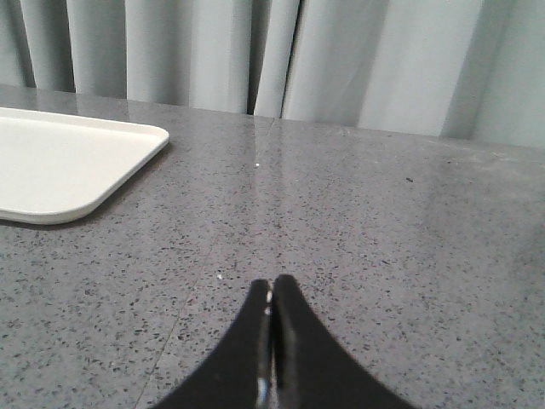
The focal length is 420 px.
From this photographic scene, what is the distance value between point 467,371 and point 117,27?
0.625m

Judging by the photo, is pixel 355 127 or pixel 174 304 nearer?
pixel 174 304

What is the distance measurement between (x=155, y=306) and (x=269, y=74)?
1.450 feet

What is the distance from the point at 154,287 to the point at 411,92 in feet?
1.594

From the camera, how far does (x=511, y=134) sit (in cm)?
60.8

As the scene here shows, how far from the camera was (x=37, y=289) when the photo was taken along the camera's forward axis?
9.37 inches

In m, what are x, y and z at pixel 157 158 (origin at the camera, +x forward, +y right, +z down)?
(0.432, -0.115, -0.037)

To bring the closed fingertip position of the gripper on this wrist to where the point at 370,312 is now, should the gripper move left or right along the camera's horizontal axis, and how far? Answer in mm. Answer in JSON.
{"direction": "right", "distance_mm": 55}

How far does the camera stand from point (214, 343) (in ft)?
0.698

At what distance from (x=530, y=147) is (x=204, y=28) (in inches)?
19.15

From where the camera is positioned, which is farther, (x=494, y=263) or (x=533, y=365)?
(x=494, y=263)

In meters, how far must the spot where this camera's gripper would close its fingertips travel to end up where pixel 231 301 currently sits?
0.132

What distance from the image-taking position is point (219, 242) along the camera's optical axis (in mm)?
298

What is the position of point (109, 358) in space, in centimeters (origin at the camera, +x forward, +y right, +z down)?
(19.9, -7.6, 7.7)

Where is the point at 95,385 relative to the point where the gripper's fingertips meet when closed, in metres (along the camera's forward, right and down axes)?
(0.069, -0.079, 0.052)

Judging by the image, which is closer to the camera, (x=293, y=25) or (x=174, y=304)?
(x=174, y=304)

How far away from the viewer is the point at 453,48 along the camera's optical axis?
55.7 centimetres

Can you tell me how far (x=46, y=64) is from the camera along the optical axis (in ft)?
2.133

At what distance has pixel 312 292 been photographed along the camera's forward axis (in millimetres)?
256

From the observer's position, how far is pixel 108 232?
0.298 metres

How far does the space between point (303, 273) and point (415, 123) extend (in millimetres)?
420

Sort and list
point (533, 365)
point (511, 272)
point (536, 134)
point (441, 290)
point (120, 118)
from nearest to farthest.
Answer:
point (533, 365), point (441, 290), point (511, 272), point (120, 118), point (536, 134)

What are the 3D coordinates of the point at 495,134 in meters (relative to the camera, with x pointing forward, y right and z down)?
(0.615, 0.327, -0.088)

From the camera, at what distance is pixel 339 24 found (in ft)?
1.874

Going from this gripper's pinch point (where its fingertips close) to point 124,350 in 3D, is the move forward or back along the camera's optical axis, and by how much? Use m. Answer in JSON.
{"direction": "forward", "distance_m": 0.088}

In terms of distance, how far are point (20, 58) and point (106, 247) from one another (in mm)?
522

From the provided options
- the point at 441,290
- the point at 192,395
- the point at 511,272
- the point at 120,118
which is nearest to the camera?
the point at 192,395
